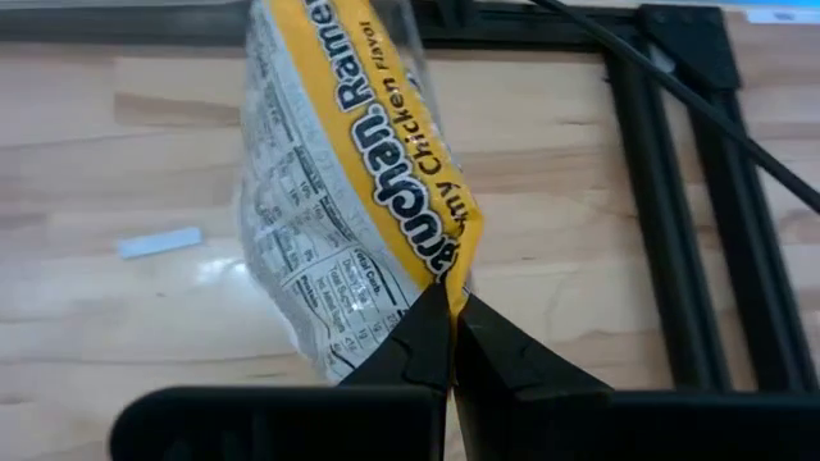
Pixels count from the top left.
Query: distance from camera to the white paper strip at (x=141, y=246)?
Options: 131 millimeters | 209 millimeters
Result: 209 millimeters
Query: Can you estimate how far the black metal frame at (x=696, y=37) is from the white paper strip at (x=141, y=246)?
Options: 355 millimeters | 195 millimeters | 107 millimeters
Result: 355 millimeters
